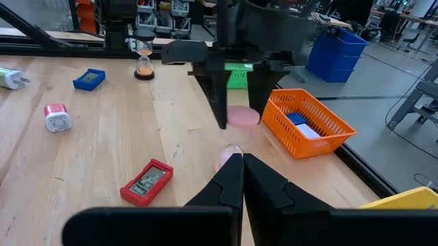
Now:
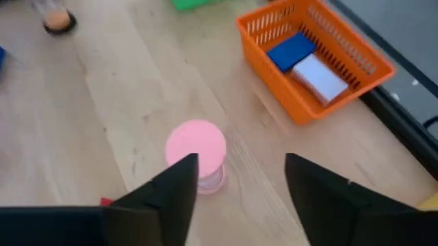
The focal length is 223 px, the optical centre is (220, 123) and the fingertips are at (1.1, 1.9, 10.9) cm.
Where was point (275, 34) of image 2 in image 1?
[283, 110]
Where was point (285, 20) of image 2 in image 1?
[290, 103]
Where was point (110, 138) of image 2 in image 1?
[162, 135]
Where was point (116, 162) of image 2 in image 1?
[162, 148]
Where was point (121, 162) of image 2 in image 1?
[166, 149]
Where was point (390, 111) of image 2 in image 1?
[353, 158]
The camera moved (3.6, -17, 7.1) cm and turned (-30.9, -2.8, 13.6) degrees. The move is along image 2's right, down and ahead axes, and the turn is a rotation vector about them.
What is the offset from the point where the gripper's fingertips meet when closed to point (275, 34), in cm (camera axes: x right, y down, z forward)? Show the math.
Same point in image 1: (283, 110)
Lens distortion: small
With the camera's turn undone = (283, 110) rotated by (30.9, 2.8, -13.6) degrees = (288, -51)
Disparity in y = -51 − 34 = -85 px
Pixels from centre = -51 − 123 = -174 px
Depth = (focal length × move down − pixels from centre × move ahead) ÷ disparity = (223 × (-17) − (-174) × 7.1) ÷ (-85) = (-3791 − (-1235.4)) ÷ (-85) = -2555.6 ÷ (-85) = 30.1 cm
Right of the camera = (x − centre x) × depth ÷ focal length = (275 − 220) × 30.1 ÷ 223 = 7.4 cm
Down from the camera = (y − centre y) × depth ÷ focal length = (34 − 123) × 30.1 ÷ 223 = -12.0 cm
Offset = (right, down, depth) − fingertips = (7.4, -12.0, 30.1) − (1.1, 1.9, 10.9) = (6.3, -13.9, 19.2) cm
Would the fingertips close on that exact spot? no
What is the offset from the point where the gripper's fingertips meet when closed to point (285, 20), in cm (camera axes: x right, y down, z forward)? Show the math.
Same point in image 1: (290, 103)
Lens distortion: small
With the camera's turn undone = (290, 103) rotated by (30.9, 2.8, -13.6) degrees = (297, -65)
Disparity in y = -65 − 20 = -85 px
Pixels from centre = -65 − 123 = -188 px
Depth = (focal length × move down − pixels from centre × move ahead) ÷ disparity = (223 × (-17) − (-188) × 7.1) ÷ (-85) = (-3791 − (-1334.8)) ÷ (-85) = -2456.2 ÷ (-85) = 28.9 cm
Right of the camera ≈ 8.4 cm
Down from the camera ≈ -13.5 cm
Offset = (right, down, depth) − fingertips = (8.4, -13.5, 28.9) − (1.1, 1.9, 10.9) = (7.3, -15.4, 18.0) cm
Would the fingertips close on that exact spot? no
